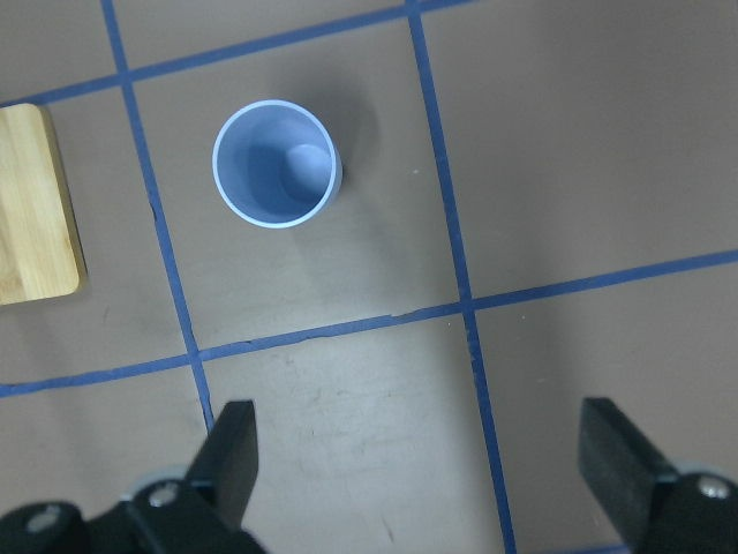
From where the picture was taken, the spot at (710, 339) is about 43.8cm away.
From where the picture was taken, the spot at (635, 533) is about 7.9cm away.
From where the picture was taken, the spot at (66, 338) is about 47.5cm away.
